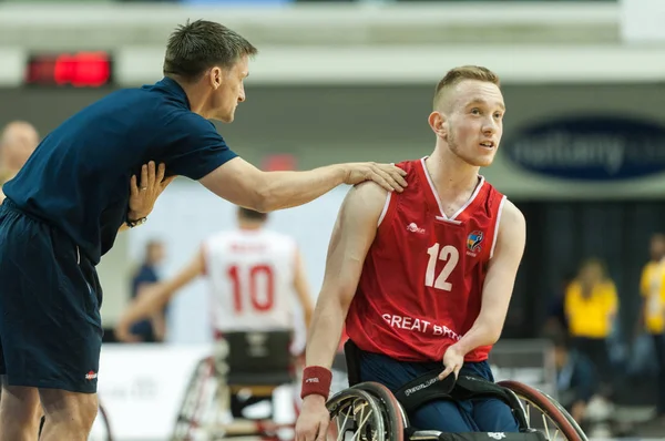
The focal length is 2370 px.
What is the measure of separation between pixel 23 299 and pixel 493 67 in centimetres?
1849

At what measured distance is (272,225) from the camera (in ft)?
87.7

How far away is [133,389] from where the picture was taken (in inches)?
716

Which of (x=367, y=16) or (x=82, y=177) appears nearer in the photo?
(x=82, y=177)

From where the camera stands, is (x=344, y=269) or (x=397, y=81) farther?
(x=397, y=81)

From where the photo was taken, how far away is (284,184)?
24.4 feet

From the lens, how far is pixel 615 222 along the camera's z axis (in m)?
27.6

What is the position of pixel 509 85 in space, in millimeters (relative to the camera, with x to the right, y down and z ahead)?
(1952, -1487, 26187)

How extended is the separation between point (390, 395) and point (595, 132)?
2076 centimetres

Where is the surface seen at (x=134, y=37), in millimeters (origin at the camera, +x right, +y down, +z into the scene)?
(-2183, -2024, 26172)

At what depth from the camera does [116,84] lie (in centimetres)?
2569

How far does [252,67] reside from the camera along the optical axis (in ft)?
82.0

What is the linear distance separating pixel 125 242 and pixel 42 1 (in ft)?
9.44

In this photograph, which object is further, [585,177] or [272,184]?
[585,177]

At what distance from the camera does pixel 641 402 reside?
2705 centimetres

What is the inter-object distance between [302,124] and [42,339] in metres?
20.0

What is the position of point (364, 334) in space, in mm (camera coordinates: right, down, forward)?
(102, 366, 7633)

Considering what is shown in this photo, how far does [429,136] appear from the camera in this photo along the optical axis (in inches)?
1061

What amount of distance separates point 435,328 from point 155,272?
18154 mm

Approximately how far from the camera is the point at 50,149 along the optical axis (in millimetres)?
7242

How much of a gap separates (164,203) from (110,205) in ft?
63.7
